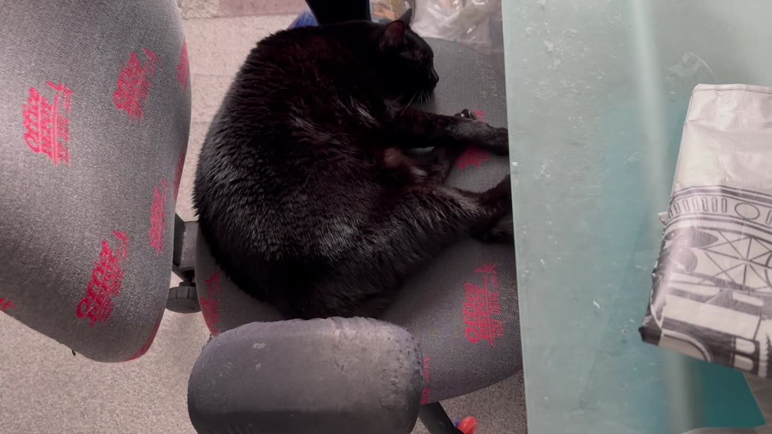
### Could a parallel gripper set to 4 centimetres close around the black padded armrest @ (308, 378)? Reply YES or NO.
NO

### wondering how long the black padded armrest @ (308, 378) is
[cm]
19.5 centimetres

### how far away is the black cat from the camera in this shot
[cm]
71.2 centimetres

